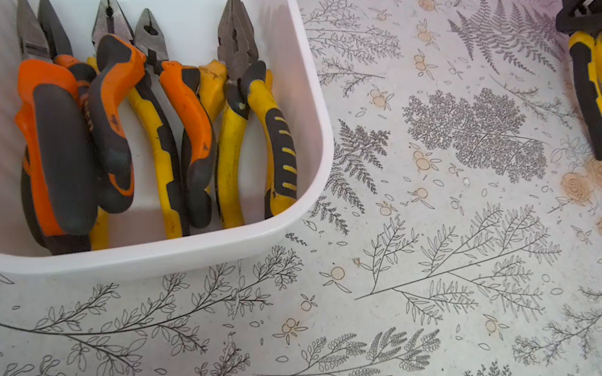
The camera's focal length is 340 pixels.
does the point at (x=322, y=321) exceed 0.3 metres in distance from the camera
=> no
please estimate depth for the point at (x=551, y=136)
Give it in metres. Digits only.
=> 0.274
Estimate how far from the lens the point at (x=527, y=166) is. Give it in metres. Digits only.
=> 0.256
